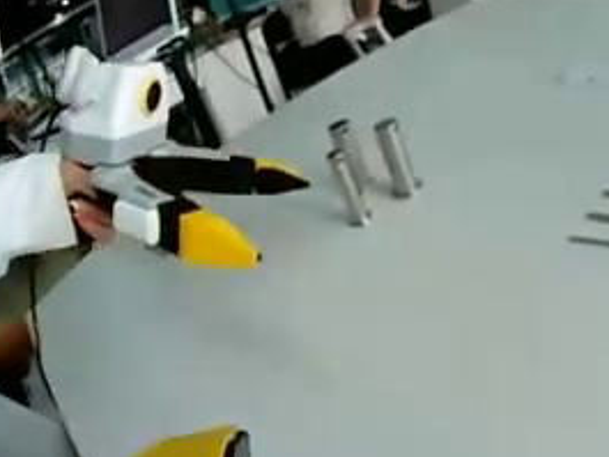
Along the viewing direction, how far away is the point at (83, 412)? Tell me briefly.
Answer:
Somewhere near 13.5 inches.
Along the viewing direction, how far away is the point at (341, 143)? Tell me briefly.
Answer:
Somewhere near 16.1 inches.
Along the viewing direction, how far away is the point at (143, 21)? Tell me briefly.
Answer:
Somewhere near 31.8 inches.
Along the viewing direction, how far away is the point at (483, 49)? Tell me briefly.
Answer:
Somewhere near 26.3 inches.
